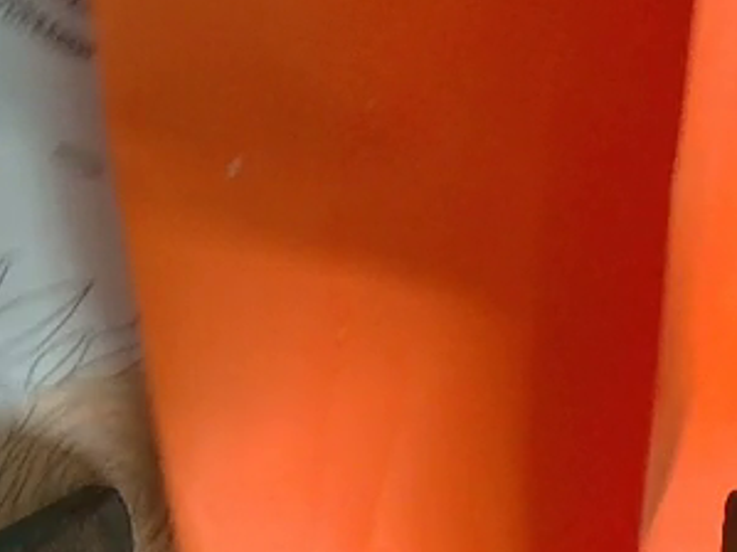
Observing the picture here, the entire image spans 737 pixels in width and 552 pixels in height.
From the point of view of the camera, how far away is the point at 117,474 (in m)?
0.151

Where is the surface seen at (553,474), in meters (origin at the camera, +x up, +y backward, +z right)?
(-0.041, -0.196, 0.038)

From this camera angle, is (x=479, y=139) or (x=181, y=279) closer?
(x=181, y=279)

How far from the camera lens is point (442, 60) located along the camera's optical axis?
156mm

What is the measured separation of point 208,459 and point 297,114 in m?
0.056

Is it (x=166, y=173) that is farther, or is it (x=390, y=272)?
(x=390, y=272)

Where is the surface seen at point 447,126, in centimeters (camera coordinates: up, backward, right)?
(2.4, -16.0, 1.3)

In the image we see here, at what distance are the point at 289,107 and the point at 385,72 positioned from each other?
0.055 feet

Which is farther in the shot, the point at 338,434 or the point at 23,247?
the point at 338,434

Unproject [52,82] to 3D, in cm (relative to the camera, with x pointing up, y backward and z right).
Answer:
(2.5, -13.0, -4.1)

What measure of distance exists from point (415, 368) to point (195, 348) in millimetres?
42

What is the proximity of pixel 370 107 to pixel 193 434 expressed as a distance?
0.058 meters

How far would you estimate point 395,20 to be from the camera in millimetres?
150

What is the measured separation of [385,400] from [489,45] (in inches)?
2.46

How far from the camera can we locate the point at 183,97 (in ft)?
0.449

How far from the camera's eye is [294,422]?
0.163 m

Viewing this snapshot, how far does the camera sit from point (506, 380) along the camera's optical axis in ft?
0.602

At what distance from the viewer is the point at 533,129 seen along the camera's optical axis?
0.169 m

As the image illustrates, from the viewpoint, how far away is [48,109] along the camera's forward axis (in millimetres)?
130

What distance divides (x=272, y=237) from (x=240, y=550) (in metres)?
0.055

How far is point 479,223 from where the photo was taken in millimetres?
169
